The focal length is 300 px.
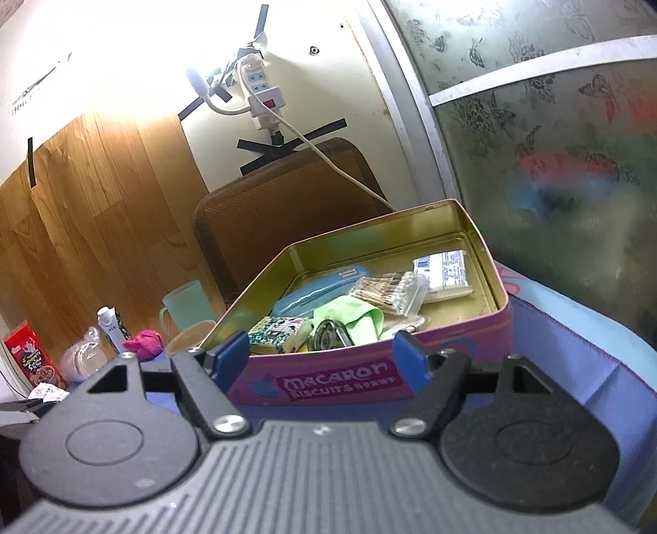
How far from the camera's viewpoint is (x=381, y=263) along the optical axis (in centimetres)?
48.7

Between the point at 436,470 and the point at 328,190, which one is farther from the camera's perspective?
the point at 328,190

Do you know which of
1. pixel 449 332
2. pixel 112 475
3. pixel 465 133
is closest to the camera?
pixel 112 475

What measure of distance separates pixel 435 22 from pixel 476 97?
15.2cm

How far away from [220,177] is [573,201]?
62.0cm

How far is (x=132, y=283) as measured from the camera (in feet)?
1.957

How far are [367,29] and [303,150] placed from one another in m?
0.312

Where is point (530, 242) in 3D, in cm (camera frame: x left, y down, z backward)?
(-36.0, -3.5, -43.0)

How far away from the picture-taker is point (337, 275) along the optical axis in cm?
42.7

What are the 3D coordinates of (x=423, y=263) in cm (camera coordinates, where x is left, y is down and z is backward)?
(-14.1, 0.0, -39.7)

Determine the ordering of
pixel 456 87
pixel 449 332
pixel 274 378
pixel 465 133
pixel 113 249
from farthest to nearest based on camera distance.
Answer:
pixel 113 249, pixel 465 133, pixel 456 87, pixel 274 378, pixel 449 332

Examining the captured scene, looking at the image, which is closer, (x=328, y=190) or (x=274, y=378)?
(x=274, y=378)

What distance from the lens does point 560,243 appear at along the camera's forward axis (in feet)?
1.180

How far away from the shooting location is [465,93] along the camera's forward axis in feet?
1.359

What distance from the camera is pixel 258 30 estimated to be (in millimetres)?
504

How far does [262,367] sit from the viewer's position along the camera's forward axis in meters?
0.257

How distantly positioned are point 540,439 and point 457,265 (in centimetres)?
34.5

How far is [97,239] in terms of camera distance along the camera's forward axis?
554 millimetres

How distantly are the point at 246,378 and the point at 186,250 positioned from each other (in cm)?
41.5

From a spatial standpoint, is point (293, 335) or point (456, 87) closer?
point (293, 335)

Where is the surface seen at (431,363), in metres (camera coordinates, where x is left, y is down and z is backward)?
(-0.038, 0.034, -0.094)

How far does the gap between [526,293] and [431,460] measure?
31.4 cm

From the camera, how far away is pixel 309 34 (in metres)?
0.529
